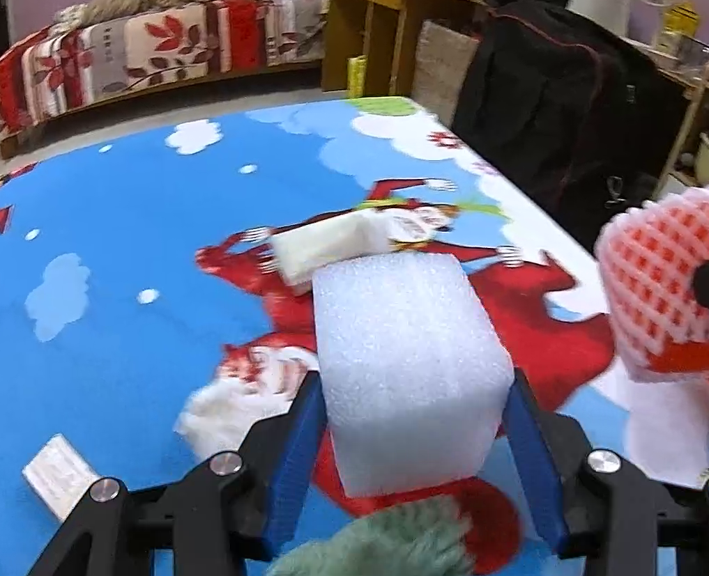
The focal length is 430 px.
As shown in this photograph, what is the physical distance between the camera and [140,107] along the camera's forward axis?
198.5cm

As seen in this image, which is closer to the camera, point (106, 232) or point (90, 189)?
point (106, 232)

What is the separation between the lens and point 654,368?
0.469 ft

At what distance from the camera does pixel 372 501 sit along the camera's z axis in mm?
170

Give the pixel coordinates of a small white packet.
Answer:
[58,473]

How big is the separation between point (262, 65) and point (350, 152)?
6.273ft

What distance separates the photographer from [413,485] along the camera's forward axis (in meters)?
0.13

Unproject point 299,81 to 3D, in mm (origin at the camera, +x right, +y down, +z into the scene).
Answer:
(-345, -1170, 2251)

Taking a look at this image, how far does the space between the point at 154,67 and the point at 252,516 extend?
2220mm

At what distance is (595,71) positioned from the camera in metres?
0.61

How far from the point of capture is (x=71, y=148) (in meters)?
1.70

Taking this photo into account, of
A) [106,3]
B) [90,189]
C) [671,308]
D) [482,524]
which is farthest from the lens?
[106,3]

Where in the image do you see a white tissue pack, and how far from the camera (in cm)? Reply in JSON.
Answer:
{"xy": [327, 243], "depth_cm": 25.4}

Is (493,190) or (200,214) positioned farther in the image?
(493,190)

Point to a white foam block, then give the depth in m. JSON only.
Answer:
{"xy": [403, 347], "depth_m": 0.116}

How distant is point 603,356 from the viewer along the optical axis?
22.6cm

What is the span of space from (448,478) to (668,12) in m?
1.25

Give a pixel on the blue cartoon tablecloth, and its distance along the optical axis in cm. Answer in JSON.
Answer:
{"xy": [69, 320], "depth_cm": 23.4}

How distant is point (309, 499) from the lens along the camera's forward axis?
171 millimetres

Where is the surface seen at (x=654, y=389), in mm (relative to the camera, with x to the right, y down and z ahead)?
(177, 64, 207)

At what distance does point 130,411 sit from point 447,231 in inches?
9.55

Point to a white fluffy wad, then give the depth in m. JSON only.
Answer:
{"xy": [215, 417], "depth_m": 0.170}
